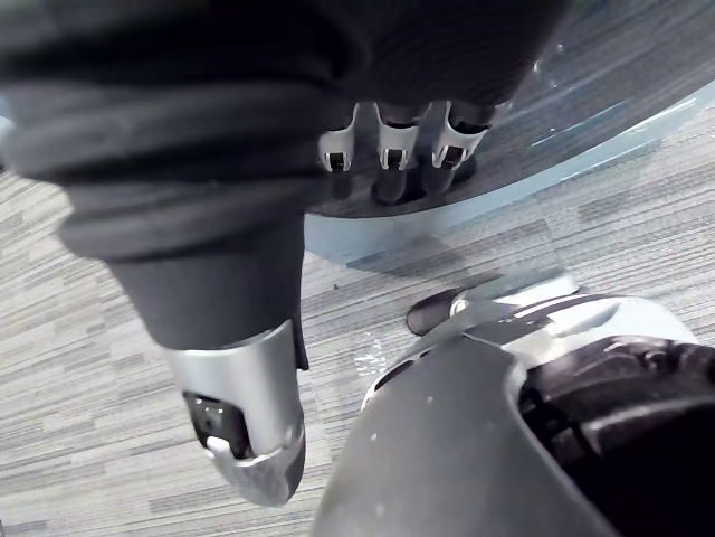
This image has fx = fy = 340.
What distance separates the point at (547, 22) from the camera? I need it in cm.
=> 5.4 cm.
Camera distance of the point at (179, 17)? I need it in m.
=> 0.036 m.
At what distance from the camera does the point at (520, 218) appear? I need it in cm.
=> 54.1 cm.
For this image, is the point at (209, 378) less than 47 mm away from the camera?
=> Nope.
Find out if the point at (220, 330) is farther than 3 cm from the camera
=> Yep.
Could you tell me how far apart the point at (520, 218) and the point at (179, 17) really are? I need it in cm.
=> 58.7 cm.
